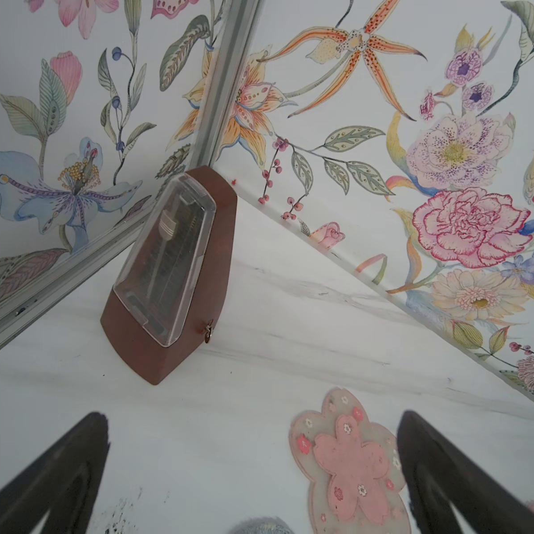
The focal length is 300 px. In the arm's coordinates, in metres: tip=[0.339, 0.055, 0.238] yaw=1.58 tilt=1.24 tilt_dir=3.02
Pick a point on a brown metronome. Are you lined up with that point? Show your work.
Brown metronome: pixel (169, 290)
Spot straight below the gripper: (151, 511)
Offset right in the image ≈ -0.027 m (measured parallel to the ground, though from here the point appears right of the landing spot)
Offset up in the image ≈ 0.125 m
Image right, in the arm's axes = (cos(yaw), sin(yaw)) = (cos(1.58), sin(1.58)) = (-0.009, 1.000)
Image up, in the arm's axes = (-sin(yaw), cos(yaw)) = (-1.000, -0.009)
Move = offset right * image right + offset up * image up = -0.027 * (-0.009, 1.000) + 0.125 * (-1.000, -0.009) = (-0.125, -0.028) m
Goal = tip + move = (0.339, 0.055) + (-0.125, -0.028) = (0.214, 0.027) m
Length of the move = sqrt((-0.125)^2 + (-0.028)^2) = 0.128 m
Lined up (within 0.02 m)? 0.128 >= 0.02, so no
